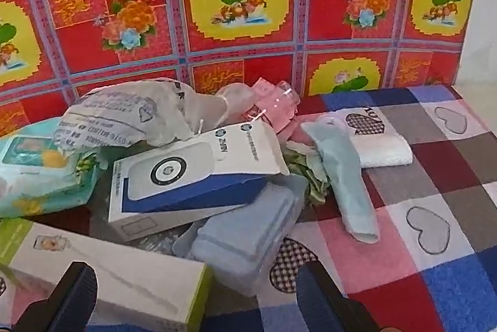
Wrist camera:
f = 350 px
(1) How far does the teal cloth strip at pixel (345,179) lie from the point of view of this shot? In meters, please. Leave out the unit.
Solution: 0.283
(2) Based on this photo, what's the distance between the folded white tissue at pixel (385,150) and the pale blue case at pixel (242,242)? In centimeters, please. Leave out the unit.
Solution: 19.5
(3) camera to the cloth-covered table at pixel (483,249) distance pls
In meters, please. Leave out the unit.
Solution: 0.256
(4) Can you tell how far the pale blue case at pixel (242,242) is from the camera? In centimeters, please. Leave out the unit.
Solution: 27.4
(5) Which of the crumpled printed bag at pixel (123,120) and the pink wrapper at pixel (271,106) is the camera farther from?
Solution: pink wrapper
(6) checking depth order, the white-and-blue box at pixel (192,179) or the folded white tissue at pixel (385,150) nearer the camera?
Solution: white-and-blue box
